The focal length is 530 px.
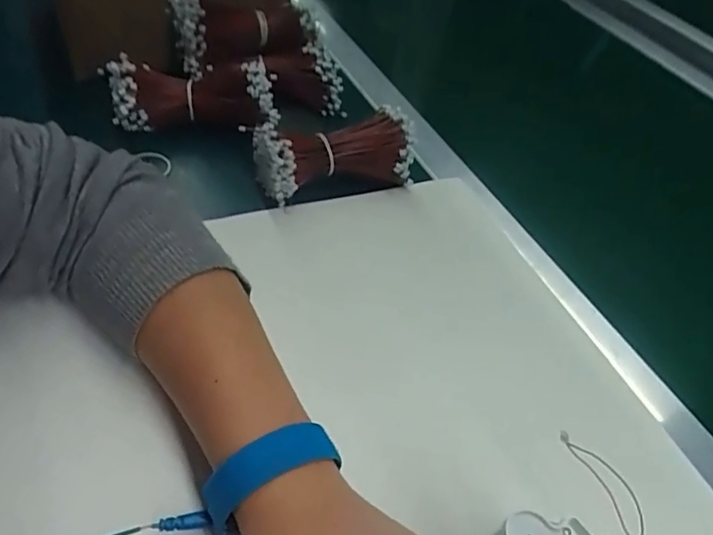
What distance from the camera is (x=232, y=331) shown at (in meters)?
0.264

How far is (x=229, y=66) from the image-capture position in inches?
17.17

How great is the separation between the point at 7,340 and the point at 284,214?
0.191 m

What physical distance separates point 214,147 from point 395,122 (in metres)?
0.146

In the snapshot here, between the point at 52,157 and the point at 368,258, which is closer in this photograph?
the point at 52,157

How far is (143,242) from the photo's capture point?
27.6cm

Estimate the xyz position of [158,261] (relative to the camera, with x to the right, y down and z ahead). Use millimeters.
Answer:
(-101, -3, 270)

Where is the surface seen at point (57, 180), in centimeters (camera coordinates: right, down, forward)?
(-15.2, -4.4, 26.9)

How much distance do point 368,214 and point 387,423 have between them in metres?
0.179

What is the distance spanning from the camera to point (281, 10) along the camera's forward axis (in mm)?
460

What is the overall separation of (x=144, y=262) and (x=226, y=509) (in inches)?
4.97

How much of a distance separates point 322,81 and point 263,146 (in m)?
0.123

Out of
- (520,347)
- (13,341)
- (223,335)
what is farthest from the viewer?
(520,347)

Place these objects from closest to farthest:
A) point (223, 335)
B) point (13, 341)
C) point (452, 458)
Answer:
point (223, 335) < point (13, 341) < point (452, 458)

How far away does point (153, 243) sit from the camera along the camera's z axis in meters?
0.275

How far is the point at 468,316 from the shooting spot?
0.398 meters

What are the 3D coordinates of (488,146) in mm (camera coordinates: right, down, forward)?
(160, -146, 636)

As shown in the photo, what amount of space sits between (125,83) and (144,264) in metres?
0.203

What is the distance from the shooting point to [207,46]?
432mm

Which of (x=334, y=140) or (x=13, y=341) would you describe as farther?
(x=334, y=140)

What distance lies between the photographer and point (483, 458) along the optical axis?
41.6 centimetres

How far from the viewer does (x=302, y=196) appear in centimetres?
40.3

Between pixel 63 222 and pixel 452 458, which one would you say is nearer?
pixel 63 222
